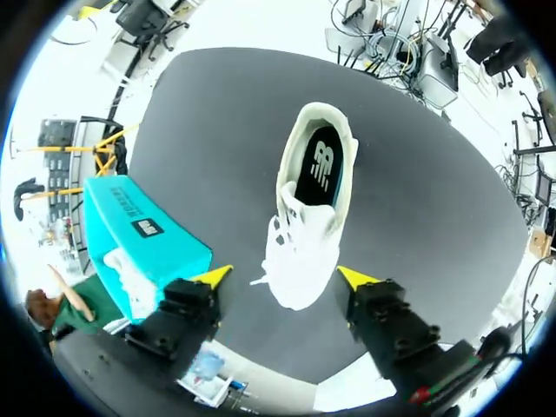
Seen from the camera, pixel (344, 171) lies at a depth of 190 mm.
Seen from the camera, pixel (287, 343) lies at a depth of 324 mm.
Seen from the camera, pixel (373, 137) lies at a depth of 240 mm.
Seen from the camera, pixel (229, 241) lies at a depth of 324 mm.
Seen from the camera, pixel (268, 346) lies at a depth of 339 mm.
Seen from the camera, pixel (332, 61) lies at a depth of 794 mm.
